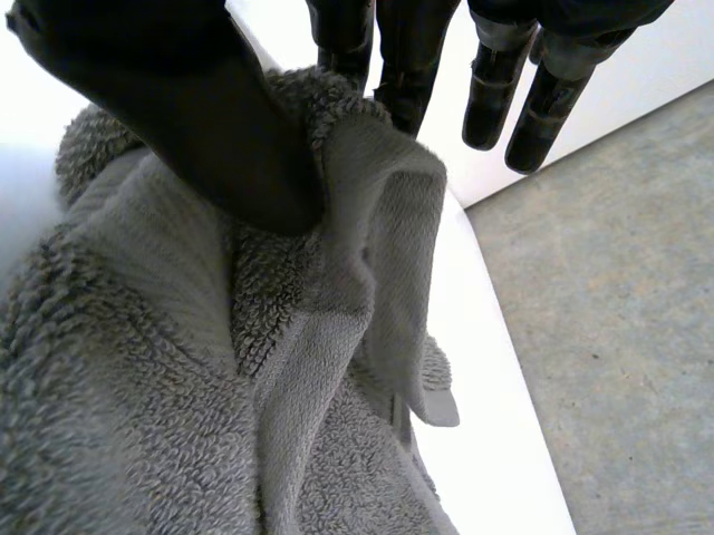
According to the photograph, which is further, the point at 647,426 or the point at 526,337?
the point at 526,337

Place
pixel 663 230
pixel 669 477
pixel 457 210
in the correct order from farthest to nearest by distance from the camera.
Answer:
pixel 457 210 → pixel 663 230 → pixel 669 477

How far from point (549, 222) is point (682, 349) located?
28.2cm

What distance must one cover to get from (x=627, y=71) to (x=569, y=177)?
18.0cm

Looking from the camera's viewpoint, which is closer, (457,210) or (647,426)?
(647,426)

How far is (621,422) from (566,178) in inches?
16.51

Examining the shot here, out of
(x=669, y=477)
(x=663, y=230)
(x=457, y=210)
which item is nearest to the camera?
(x=669, y=477)

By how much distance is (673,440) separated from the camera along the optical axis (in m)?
0.50

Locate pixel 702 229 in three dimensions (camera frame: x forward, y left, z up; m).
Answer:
(0.593, -0.476, 0.048)

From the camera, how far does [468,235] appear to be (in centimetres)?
77.1

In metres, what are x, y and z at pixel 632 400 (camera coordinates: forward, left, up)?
(0.540, -0.346, -0.170)

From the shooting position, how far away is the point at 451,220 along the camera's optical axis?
72.2 cm

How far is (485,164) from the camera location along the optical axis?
2.553 ft

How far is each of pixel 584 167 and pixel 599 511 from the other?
1.749ft

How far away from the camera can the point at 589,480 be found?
20.66 inches

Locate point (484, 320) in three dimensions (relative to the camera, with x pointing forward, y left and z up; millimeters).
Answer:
(613, -183, -79)

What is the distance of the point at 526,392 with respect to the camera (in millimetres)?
606

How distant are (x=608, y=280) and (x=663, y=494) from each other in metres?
0.28

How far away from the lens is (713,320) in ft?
1.75

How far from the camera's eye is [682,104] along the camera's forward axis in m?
0.71

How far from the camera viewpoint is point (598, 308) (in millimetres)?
623

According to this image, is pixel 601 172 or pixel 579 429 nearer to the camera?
pixel 579 429

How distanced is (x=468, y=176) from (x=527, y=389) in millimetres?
382
